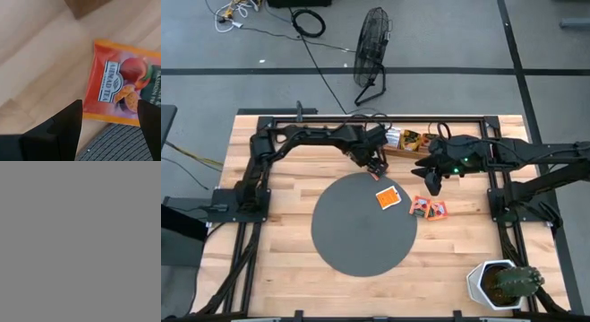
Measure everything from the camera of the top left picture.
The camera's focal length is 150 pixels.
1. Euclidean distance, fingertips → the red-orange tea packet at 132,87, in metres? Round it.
0.03 meters from the fingertips.
